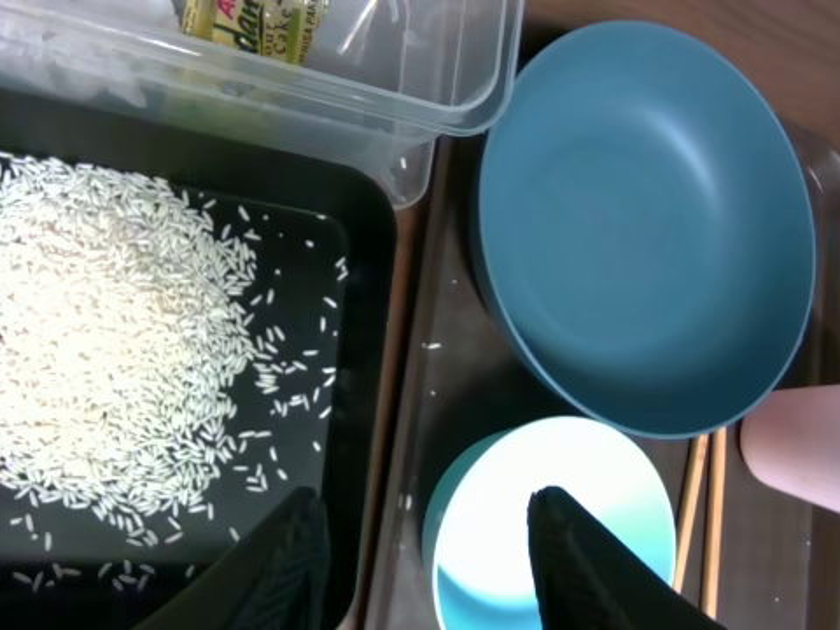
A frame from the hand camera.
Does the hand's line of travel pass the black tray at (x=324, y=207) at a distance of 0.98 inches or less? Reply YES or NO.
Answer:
NO
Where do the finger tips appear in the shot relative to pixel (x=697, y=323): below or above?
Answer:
below
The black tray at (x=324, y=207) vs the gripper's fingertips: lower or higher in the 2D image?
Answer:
higher
